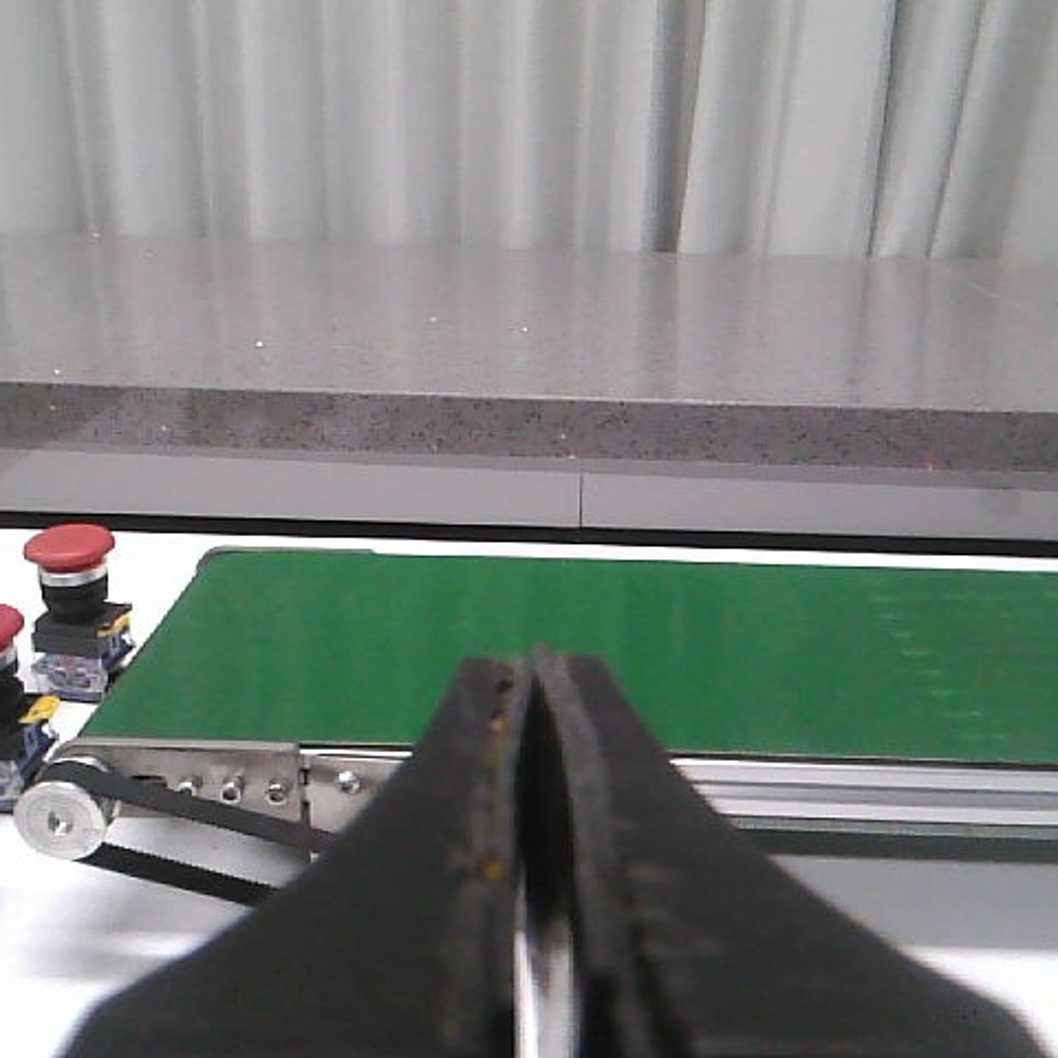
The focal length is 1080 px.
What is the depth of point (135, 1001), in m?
0.06
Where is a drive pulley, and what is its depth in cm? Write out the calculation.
Position in the image: (60, 818)
Edge pixels: (15, 806), (106, 834)
Size in the image = sqrt((106 - 15)^2 + (834 - 806)^2) = 95 px
Physical size: about 2.8 cm
Depth = focal length * physical size / size in the image = 1080 * 2.8 / 95 = 31.8 cm
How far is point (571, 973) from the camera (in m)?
0.08
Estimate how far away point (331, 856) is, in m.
0.08
